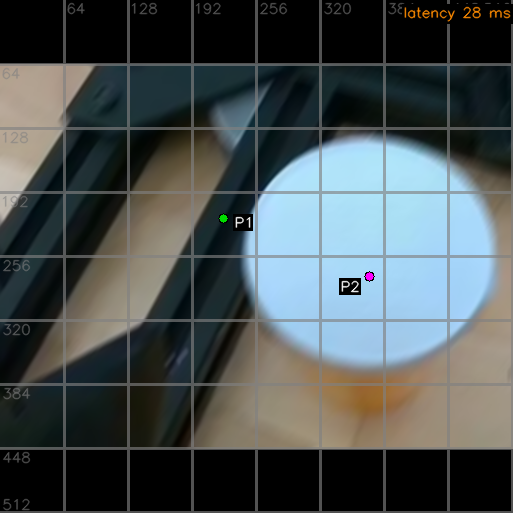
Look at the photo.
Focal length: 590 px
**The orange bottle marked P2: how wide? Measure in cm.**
Looks like 4.5 cm.

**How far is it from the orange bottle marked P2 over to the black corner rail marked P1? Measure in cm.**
7.0 cm

